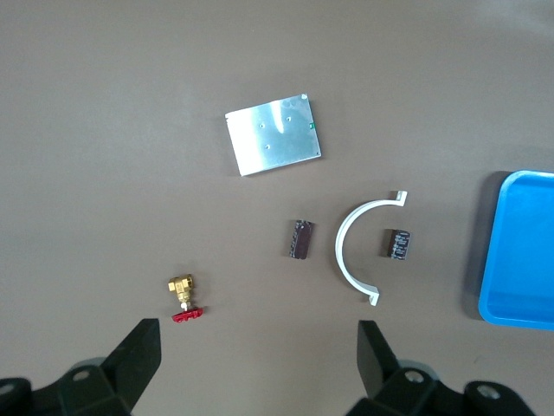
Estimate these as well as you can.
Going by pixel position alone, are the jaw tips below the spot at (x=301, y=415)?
no
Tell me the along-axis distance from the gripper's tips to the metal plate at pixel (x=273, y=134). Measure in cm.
37.0 centimetres
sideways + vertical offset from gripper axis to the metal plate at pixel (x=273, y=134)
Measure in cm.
0.1 centimetres to the right; 14.9 centimetres up
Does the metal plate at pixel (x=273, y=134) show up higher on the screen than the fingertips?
yes
